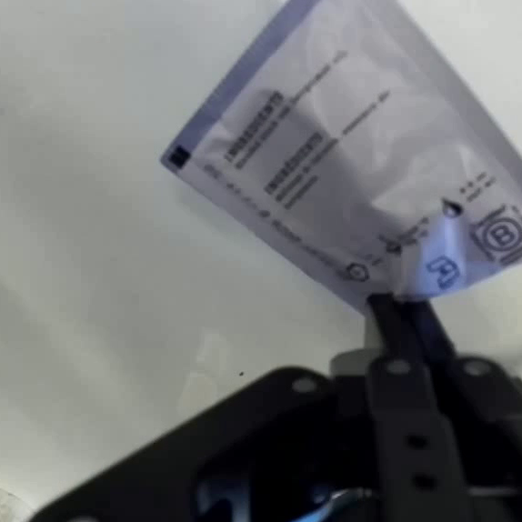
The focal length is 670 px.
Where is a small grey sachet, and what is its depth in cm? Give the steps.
Pixel: (366, 132)
Edges: (249, 46), (453, 292)
Size in the image = sqrt((453 - 249)^2 + (292 - 46)^2) = 320 px
Real size: about 7.4 cm
Depth = focal length * real size / size in the image = 670 * 7.4 / 320 = 15.5 cm
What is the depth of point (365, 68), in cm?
14.0
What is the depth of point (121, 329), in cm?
25.5
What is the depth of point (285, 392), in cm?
11.6
